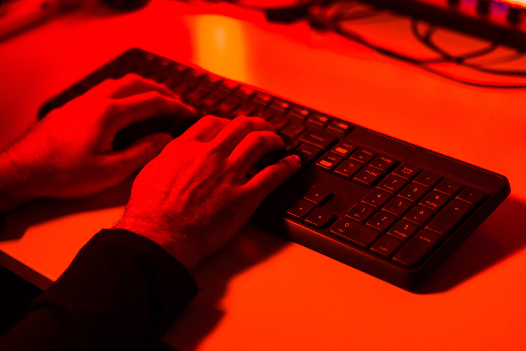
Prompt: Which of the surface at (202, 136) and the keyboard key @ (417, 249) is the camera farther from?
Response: surface at (202, 136)

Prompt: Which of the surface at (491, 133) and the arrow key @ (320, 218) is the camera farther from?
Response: surface at (491, 133)

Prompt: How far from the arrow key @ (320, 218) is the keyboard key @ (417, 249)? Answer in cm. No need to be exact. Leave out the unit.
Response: 8

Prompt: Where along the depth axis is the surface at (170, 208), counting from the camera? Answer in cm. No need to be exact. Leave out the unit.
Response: 58

